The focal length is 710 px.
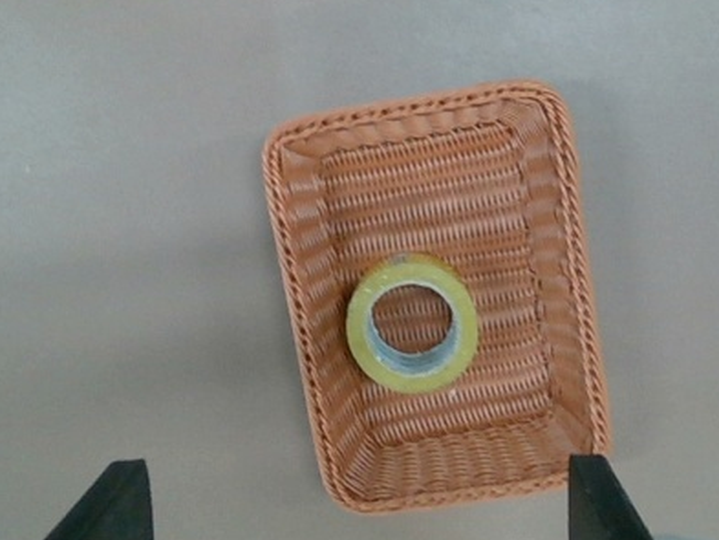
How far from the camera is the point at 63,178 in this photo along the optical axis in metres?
0.62

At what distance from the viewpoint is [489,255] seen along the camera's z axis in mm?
590

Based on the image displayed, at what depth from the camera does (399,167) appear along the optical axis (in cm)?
58.2

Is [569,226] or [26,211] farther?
[26,211]

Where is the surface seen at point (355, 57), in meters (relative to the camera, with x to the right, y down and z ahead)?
(-0.003, -0.173, 0.567)

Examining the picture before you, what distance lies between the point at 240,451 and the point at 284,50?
1.161 ft

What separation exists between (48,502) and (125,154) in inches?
13.13

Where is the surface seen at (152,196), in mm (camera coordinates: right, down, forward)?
(-176, -63, 613)

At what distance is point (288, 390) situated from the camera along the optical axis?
0.64m

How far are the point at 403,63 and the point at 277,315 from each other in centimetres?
24.0

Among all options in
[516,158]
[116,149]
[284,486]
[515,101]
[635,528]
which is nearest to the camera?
[635,528]

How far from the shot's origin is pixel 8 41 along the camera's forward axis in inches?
23.56

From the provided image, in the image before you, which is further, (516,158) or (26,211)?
(26,211)

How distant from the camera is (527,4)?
542mm

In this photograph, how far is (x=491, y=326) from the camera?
60.4cm

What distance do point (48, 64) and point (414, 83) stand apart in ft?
1.01

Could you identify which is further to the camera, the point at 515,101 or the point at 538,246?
the point at 538,246

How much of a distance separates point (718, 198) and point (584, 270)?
0.445 feet

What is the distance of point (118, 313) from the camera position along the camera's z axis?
0.64 m

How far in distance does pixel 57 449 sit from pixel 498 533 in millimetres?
406

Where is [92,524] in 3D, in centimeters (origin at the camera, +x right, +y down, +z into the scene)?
(-4.6, 4.4, 13.0)

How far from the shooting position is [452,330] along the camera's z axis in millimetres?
587

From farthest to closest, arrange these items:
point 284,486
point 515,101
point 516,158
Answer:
point 284,486
point 516,158
point 515,101
